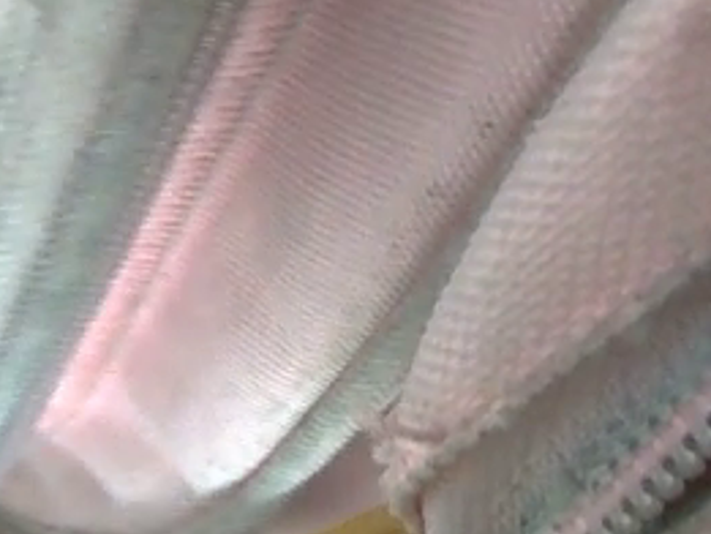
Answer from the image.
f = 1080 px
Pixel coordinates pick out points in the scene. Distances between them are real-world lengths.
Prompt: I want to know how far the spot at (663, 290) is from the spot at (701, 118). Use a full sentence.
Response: The estimated distance from the spot at (701, 118) to the spot at (663, 290) is 1.0 centimeters.

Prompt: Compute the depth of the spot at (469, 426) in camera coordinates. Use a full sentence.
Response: The camera is separated from the spot at (469, 426) by 6.6 centimeters.

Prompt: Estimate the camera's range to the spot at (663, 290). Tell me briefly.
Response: The depth at the spot at (663, 290) is 6.0 centimeters.

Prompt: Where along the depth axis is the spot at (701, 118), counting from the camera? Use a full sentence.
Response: The photo places the spot at (701, 118) at a depth of 5.7 centimeters.

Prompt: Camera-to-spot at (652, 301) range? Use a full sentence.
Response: As far as I can tell, the spot at (652, 301) is 6.0 centimeters from the camera.

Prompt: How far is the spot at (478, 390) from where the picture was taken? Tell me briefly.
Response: The depth at the spot at (478, 390) is 6.5 centimeters.

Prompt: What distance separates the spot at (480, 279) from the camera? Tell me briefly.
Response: The depth at the spot at (480, 279) is 6.3 centimeters.

